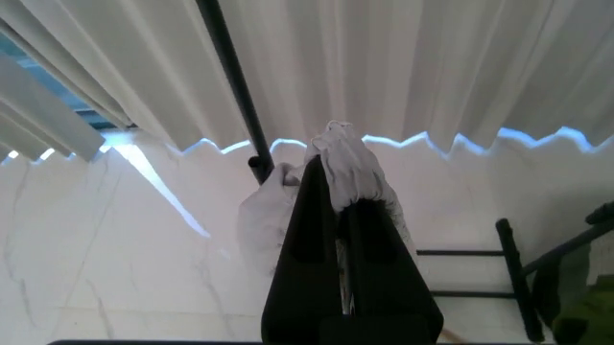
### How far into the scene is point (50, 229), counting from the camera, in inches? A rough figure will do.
About 55 inches.

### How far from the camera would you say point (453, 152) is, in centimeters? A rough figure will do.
About 135 centimeters.

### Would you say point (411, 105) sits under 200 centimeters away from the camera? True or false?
true

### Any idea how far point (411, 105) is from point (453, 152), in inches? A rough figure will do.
It comes to 13 inches.

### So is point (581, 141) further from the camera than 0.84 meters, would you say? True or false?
true

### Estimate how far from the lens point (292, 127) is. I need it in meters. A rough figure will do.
I'd say 1.37 meters.

